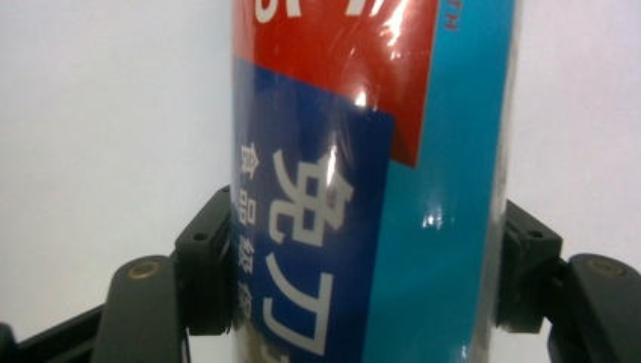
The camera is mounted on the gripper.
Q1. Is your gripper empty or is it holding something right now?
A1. It appears to be holding something between its two fingers.

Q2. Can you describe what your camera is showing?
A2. A shiny, plastic-wrapped package in blue, red and navy with white Chinese characters sits between two black gripper fingers against a plain pale background.

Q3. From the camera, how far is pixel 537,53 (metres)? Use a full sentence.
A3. Looking through the camera, pixel 537,53 is about 0.178 m away.

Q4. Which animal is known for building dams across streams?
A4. The beaver

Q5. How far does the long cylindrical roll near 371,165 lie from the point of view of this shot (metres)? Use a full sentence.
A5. In camera coordinates, the long cylindrical roll near 371,165 has a depth of 0.054 m.

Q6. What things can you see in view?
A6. I can see a colourful wrapped package, two black gripper fingers and a pale surface behind them.

